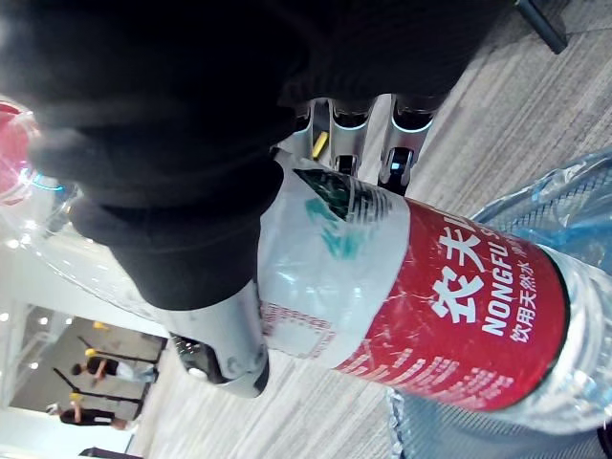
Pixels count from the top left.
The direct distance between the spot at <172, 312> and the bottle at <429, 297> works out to 3 inches.
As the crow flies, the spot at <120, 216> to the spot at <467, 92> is 28 inches.
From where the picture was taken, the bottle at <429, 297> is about 3 inches away.
